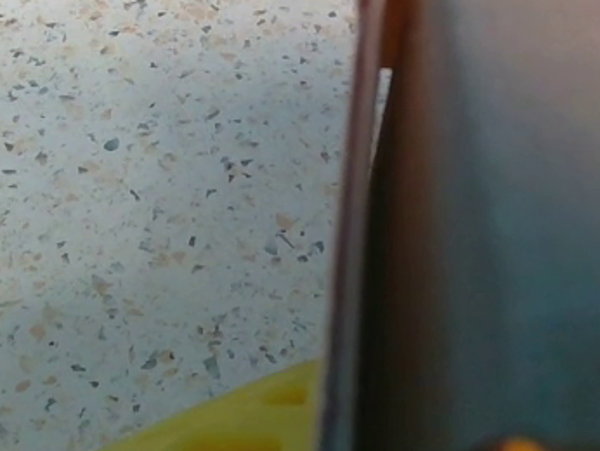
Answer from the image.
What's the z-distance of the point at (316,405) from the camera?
Roughly 7.9 cm.

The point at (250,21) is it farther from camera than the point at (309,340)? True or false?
true

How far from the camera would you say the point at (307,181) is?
Somewhere near 15.6 cm.

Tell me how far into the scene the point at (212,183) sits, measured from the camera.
Close to 15.5 cm.

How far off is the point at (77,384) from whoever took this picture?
It's 13.6 cm away.

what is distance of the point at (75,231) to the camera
It's 14.9 cm away.

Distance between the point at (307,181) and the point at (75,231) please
I get 5.2 cm.

